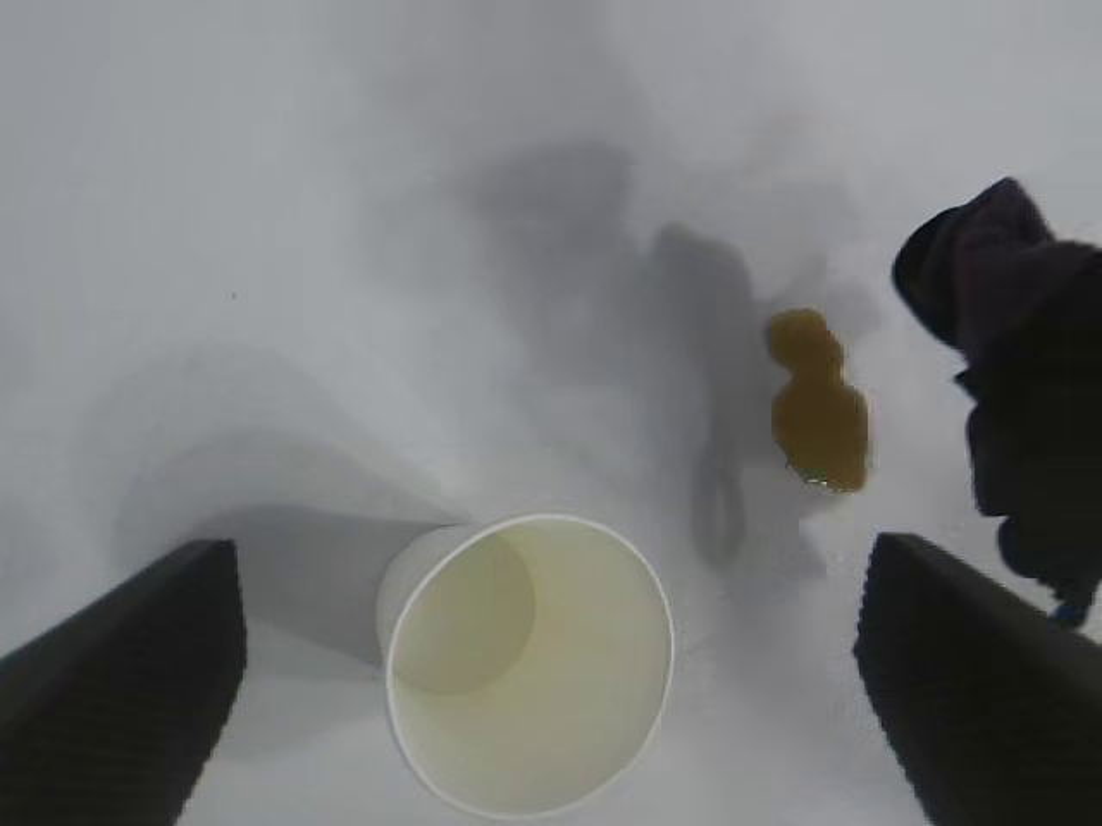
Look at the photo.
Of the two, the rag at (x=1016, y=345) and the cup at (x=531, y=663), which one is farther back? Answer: The cup is further.
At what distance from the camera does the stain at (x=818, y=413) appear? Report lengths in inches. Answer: 12 in.
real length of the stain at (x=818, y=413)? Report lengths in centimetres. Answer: I make the stain at (x=818, y=413) about 6 cm.
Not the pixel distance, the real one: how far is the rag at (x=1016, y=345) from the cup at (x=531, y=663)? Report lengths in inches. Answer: Approximately 6 in.
